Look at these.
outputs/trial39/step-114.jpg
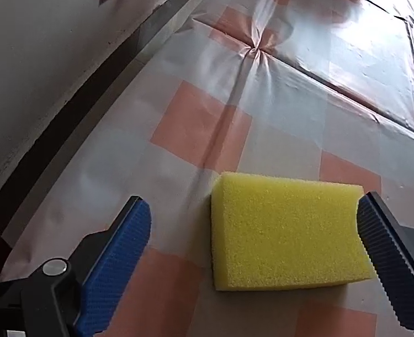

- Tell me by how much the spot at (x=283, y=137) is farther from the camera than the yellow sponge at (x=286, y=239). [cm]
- Around 7.1cm
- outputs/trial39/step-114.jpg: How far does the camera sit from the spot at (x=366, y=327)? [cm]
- Around 17.6cm
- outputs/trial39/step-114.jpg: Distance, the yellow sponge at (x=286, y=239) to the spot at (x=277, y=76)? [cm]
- Around 15.1cm
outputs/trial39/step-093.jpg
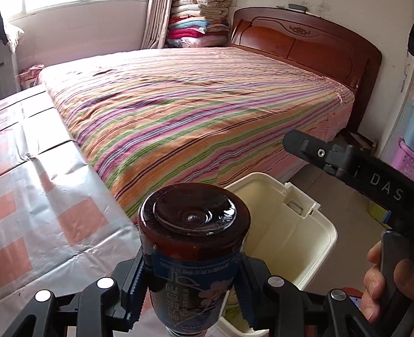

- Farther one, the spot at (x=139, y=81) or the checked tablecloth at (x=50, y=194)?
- The spot at (x=139, y=81)
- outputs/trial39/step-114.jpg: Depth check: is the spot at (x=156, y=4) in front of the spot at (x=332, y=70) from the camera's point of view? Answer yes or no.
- No
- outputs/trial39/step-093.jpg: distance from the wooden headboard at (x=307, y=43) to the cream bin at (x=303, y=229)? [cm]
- Around 211.1cm
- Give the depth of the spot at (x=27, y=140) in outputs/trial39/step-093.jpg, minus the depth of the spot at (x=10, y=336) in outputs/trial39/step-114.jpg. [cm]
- 22.8cm
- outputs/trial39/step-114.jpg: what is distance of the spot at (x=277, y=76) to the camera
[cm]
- Around 26.2cm
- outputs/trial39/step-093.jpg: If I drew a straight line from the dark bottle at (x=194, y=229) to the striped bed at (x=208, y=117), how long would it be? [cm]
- Around 42.8cm
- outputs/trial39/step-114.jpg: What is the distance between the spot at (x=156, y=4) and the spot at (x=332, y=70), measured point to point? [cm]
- Around 63.4cm
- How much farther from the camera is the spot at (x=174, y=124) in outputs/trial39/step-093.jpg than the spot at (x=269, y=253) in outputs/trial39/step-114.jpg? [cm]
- 28.6cm
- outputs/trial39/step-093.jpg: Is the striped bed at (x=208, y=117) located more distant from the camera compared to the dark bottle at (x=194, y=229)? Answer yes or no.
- Yes
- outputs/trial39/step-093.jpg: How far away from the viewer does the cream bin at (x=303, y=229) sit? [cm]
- Around 30.4cm
